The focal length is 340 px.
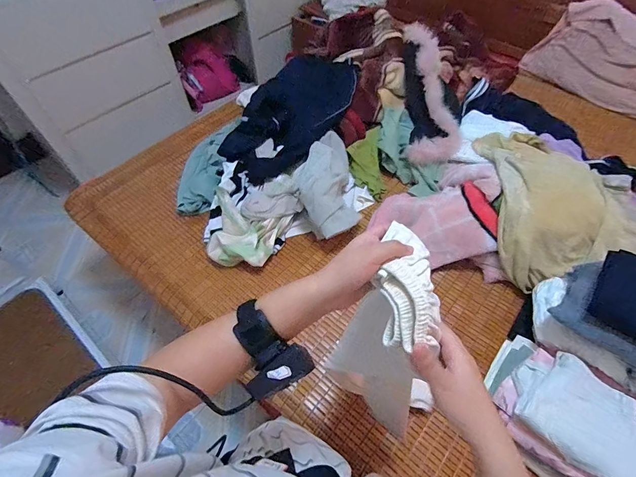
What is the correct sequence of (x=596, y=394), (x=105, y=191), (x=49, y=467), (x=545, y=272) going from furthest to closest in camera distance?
(x=105, y=191), (x=545, y=272), (x=596, y=394), (x=49, y=467)

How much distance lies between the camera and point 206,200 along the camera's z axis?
46.44 inches

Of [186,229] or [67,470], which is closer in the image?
[67,470]

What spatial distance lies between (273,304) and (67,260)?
1.689 metres

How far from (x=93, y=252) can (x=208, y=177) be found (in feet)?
2.715

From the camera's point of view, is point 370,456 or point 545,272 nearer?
point 370,456

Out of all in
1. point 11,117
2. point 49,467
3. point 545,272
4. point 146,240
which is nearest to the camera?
point 49,467

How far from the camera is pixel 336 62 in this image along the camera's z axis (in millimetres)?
1426

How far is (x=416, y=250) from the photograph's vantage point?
38.0 centimetres

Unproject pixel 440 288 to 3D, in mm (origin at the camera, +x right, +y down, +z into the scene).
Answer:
(370, 152, 1025)

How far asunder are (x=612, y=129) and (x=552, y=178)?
2.703 ft

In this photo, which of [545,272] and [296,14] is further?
[296,14]

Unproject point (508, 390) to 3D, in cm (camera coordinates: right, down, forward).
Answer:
(43.3, 34.5, 77.3)

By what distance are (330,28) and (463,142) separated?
78.5cm

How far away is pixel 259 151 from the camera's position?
1.271 meters

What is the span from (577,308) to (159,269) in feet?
3.657

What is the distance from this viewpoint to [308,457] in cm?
46.4

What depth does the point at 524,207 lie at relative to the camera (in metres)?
0.958

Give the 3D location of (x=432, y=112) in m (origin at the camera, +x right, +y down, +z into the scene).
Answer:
(0.428, -0.470, 1.271)

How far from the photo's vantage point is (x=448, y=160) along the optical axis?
47.40 inches

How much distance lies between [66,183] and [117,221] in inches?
36.54

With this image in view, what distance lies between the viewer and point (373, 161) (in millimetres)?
1238

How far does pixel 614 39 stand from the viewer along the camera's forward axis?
151.4cm
